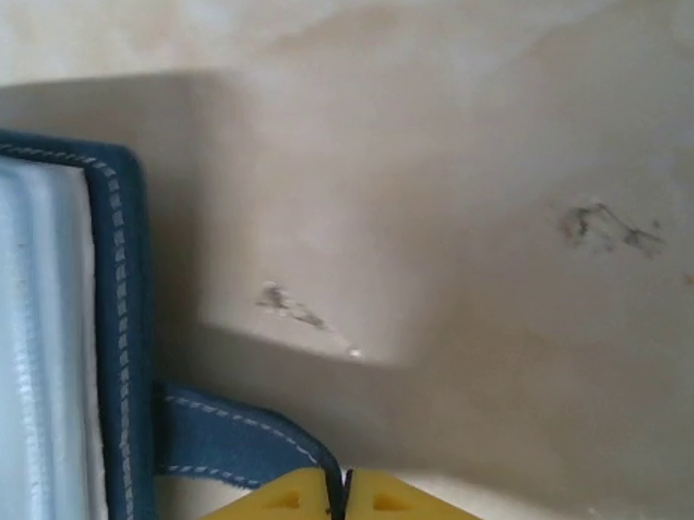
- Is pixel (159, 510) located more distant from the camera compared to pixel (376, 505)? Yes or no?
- Yes
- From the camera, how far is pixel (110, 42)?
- 10.9 centimeters
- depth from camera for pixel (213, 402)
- 11.0 centimeters
